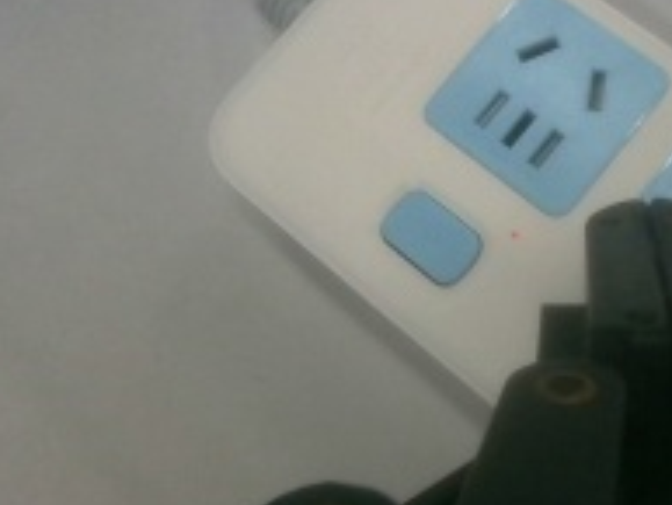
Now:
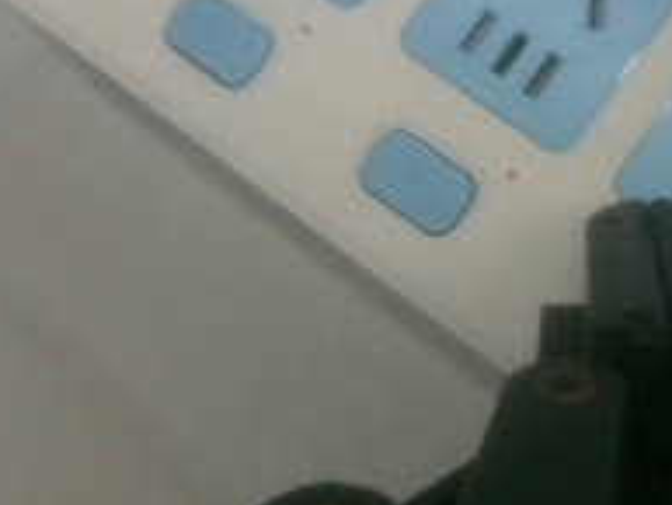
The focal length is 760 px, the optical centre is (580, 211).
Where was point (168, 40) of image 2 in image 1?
[384, 236]
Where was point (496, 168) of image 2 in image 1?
out of view
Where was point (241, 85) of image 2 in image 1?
[452, 284]
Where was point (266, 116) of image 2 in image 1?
[475, 316]
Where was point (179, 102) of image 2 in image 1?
[393, 297]
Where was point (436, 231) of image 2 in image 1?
hidden
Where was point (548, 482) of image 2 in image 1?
on the gripper
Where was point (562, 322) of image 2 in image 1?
on the gripper
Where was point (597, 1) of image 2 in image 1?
out of view
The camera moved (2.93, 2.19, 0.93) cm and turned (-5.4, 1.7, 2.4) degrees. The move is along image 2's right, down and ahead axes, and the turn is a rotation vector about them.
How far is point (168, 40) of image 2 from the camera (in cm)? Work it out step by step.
In image 1: (384, 236)
Lens distortion: small
With the camera's turn undone = (384, 236) rotated by (5.4, -1.7, -2.4) degrees = (359, 173)
Parallax in x = 359 - 168 = 191 px
Pixels from centre = 359 - 580 = -221 px
Depth = (focal length * move right - pixels from centre * move ahead) / parallax = (760 * 2.93 - (-221) * 0.93) / 191 = (2226.8 - (-205.53)) / 191 = 2432.33 / 191 = 12.7 cm
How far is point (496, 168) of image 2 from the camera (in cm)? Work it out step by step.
In image 1: out of view, so can't triangulate
Depth ≈ 11.9 cm
